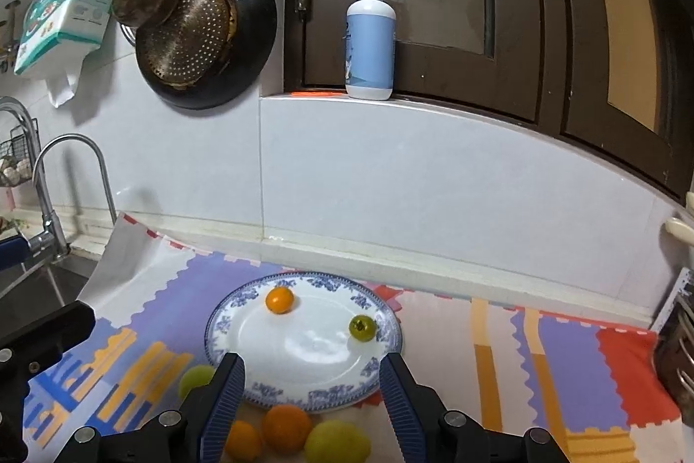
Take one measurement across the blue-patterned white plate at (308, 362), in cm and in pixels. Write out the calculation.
Actual span ~ 21.0 cm
Edges: (205, 330), (396, 352)
Span in the image = sqrt((396 - 205)**2 + (352 - 330)**2) = 192 px
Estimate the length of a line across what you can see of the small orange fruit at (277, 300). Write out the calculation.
Actual span ~ 3.7 cm
Edges: (264, 300), (295, 300)
Span in the image = 295 - 264 = 31 px
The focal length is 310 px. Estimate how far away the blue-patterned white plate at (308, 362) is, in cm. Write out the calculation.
Depth = focal length * actual span / span in the image = 310 * 21.0 / 192 = 33.9 cm
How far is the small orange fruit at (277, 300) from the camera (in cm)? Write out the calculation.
Depth = focal length * actual span / span in the image = 310 * 3.7 / 31 = 37.0 cm
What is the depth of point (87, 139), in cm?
31.7
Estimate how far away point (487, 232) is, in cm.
34.5
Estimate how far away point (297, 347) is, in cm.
32.8
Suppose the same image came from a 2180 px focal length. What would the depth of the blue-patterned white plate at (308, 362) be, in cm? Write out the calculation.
Depth = focal length * actual span / span in the image = 2180 * 21.0 / 192 = 238.4 cm
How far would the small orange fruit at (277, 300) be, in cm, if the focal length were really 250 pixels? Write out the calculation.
Depth = focal length * actual span / span in the image = 250 * 3.7 / 31 = 29.8 cm
